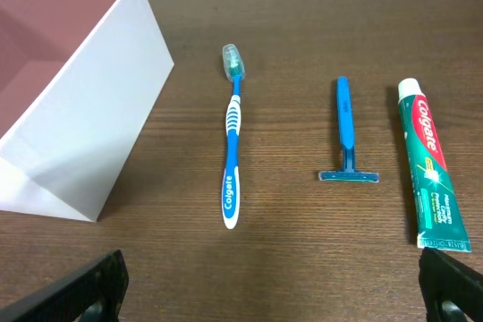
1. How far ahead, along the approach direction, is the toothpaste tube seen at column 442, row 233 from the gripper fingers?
7.8 cm ahead.
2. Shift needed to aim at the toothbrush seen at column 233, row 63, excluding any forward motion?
The move is 3.3 cm to the left and 3.8 cm up.
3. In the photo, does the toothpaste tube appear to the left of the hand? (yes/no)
No.
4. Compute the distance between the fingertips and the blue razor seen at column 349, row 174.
It measures 13.8 cm.
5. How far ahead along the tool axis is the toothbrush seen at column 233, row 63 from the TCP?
Close to 22.8 cm.
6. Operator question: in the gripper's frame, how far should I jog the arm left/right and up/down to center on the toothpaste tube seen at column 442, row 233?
The sideways and vertical offset from the gripper's axis to the toothpaste tube seen at column 442, row 233 is 11.3 cm to the right and 4.9 cm down.
